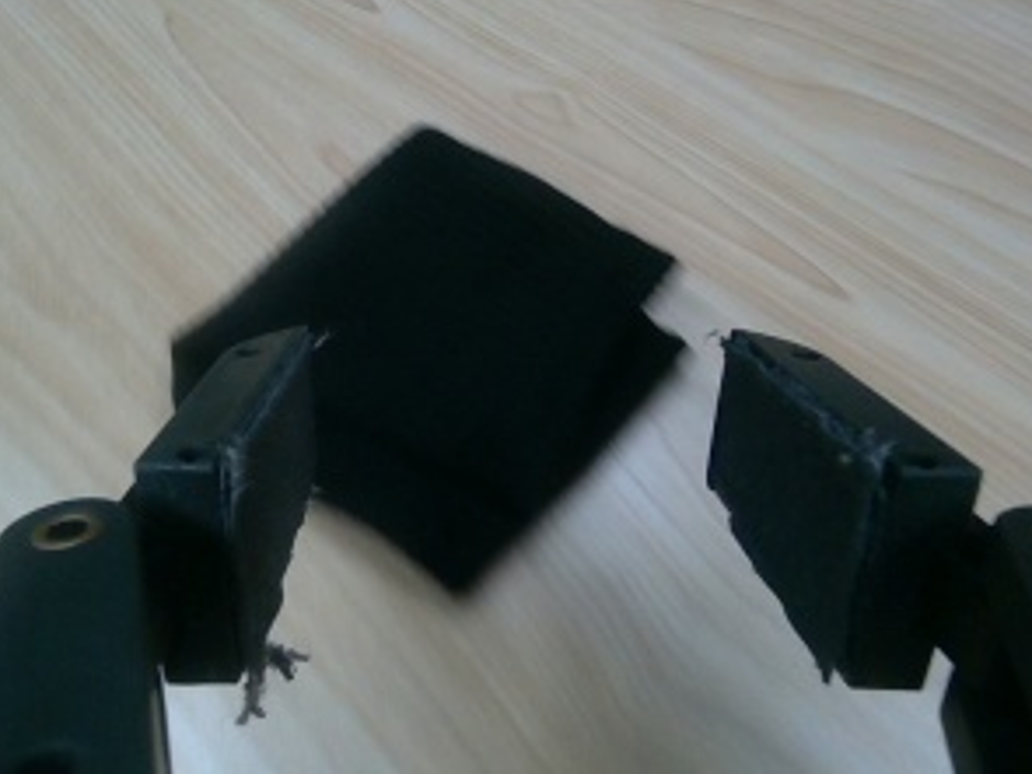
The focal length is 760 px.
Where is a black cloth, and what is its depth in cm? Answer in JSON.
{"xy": [470, 285], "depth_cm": 17.4}
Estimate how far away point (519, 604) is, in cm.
16.8
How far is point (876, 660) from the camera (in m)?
0.074
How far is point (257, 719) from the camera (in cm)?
16.1
